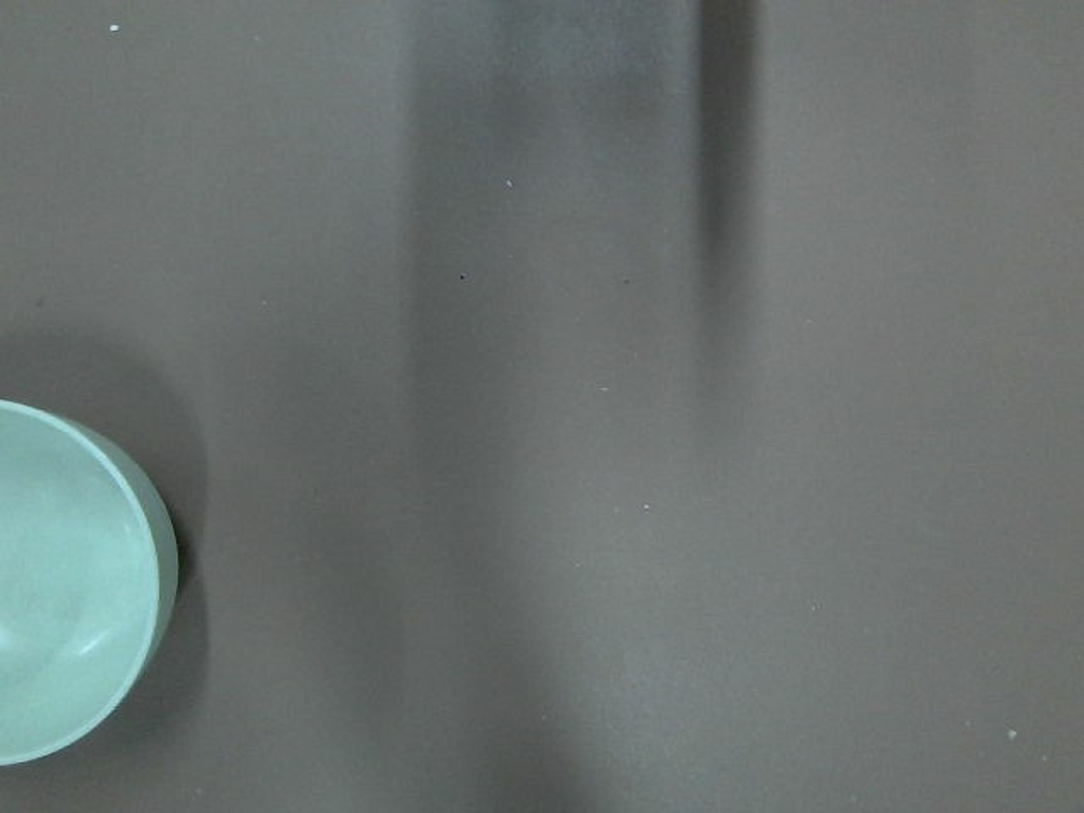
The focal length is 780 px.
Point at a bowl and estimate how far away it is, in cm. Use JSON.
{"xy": [88, 546], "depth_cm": 33.9}
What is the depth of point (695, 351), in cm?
33.1
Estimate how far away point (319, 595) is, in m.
0.34
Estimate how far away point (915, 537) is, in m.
0.33
